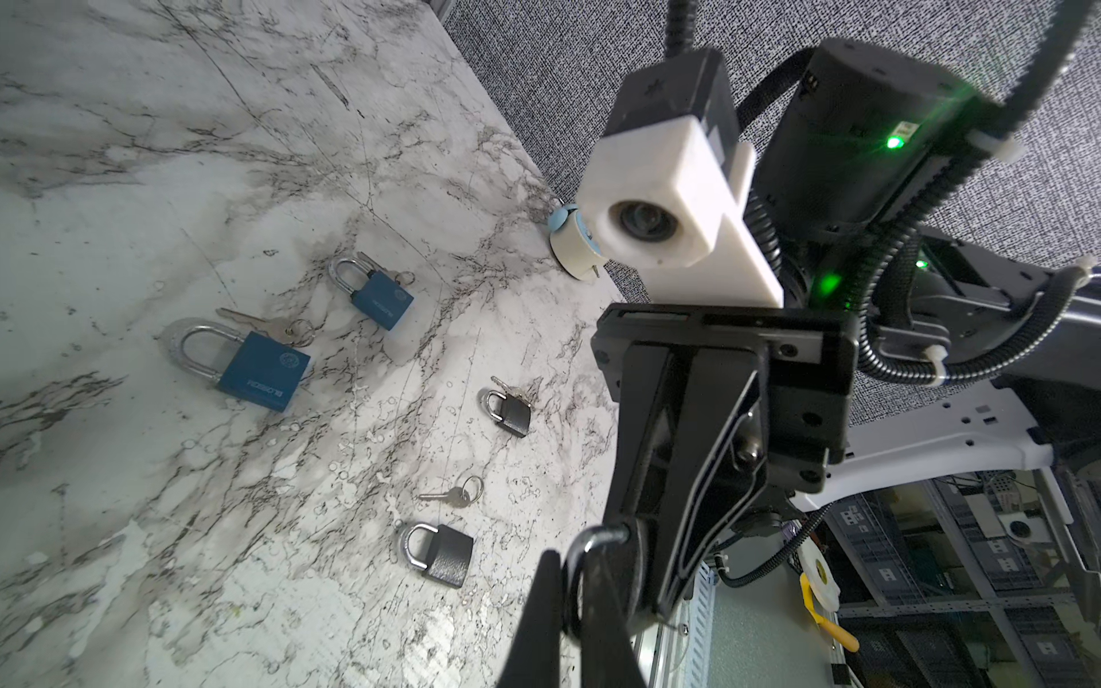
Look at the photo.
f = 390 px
What translation vector, in cm, points from the camera to the marble? Axes: x right, y down, z forward.
Answer: [-24.7, -14.3, 28.0]
In the camera's frame, with x right, y down, z forward, what is the (x, y, z) position of the silver key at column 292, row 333 in cm?
Answer: [-18.5, -1.2, 25.9]
